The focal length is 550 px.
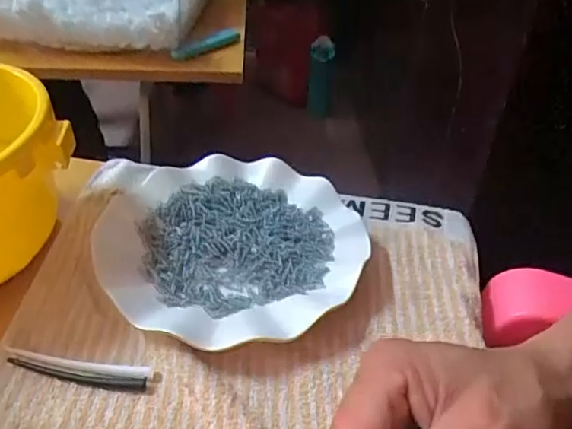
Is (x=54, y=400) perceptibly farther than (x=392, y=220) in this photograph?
No

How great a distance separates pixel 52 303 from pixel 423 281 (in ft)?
0.825

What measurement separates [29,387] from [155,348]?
7.3 cm

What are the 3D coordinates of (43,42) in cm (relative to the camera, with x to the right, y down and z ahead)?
(-28.6, -20.2, 64.1)

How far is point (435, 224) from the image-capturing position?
0.441 metres

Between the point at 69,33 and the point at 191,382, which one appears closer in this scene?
the point at 191,382

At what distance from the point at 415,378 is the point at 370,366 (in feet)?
0.065

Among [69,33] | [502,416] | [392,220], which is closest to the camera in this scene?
[502,416]

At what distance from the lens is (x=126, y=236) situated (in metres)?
0.384

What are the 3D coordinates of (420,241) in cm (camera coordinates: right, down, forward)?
(10.3, 2.1, 42.3)

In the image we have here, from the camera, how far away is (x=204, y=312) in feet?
1.155

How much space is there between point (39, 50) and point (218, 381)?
0.511 m

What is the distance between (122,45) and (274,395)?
46.7 cm

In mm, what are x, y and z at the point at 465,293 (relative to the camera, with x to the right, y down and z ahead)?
(125, 55, 385)

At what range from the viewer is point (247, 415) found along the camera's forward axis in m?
0.305

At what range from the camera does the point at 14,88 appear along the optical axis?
0.389m

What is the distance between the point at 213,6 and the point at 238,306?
0.615 metres

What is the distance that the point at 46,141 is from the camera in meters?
0.333

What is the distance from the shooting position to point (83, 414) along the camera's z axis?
0.302 metres

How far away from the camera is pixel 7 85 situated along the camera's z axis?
38.8 centimetres

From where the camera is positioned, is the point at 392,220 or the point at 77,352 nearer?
the point at 77,352

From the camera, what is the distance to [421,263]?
0.406 m

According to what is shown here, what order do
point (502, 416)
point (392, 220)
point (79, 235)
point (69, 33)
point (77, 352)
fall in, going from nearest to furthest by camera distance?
point (502, 416) → point (77, 352) → point (79, 235) → point (392, 220) → point (69, 33)
